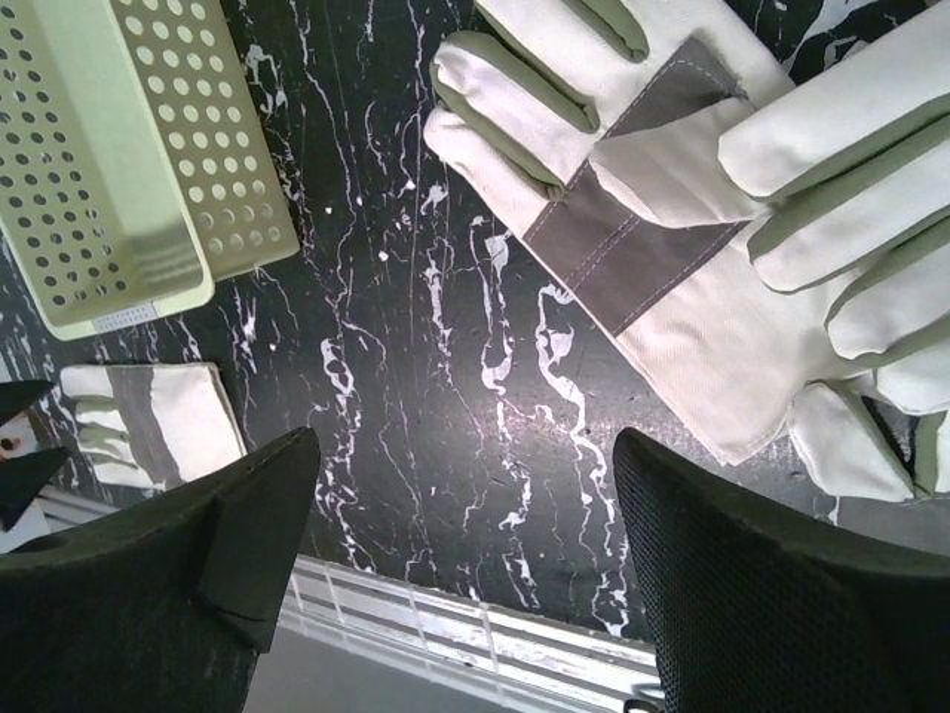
Q: Could you say whether the glove @ 842,164 or the basket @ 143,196 is closer to the end effector tips? Format: JSON
A: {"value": "glove"}
